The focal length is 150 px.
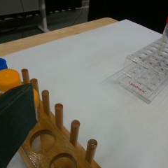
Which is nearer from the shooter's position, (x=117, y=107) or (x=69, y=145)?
(x=69, y=145)

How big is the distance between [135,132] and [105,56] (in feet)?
0.76

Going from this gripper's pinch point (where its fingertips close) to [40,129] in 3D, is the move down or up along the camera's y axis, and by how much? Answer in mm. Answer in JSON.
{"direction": "down", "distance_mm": 36}

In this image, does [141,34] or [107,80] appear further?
[141,34]

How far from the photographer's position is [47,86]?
31.4cm

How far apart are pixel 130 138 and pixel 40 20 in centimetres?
219.0

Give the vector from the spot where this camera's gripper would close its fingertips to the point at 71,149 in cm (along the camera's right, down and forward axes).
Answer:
(-2.8, 5.1, 2.3)

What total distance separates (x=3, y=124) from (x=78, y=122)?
0.12 m

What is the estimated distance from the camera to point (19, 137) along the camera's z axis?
7.4cm

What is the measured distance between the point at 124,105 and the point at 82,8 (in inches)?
105.51

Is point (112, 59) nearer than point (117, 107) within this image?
No

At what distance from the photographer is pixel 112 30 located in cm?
55.2

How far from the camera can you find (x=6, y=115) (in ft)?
0.21

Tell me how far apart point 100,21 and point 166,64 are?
17.90 inches

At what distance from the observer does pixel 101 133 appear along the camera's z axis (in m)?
0.24

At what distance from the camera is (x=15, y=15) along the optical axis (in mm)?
2042

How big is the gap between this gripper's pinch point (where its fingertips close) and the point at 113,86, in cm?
22.1

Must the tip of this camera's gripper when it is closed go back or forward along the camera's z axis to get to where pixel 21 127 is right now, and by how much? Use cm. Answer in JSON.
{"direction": "back", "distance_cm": 3.8}

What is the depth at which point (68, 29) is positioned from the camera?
57.5cm

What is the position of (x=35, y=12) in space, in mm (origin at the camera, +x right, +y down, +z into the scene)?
(-674, -1002, 2161)

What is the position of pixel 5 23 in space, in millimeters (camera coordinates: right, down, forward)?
(-976, -754, 1949)

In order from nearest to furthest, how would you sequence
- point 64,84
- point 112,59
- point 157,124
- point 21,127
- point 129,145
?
point 21,127 → point 129,145 → point 157,124 → point 64,84 → point 112,59

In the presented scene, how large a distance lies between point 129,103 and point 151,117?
0.05m

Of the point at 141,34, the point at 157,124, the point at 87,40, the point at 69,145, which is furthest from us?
the point at 141,34

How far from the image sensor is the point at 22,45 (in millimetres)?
463

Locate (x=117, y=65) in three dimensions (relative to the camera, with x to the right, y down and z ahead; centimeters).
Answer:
(8.7, -4.8, 39.0)

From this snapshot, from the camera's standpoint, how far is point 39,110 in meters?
0.17
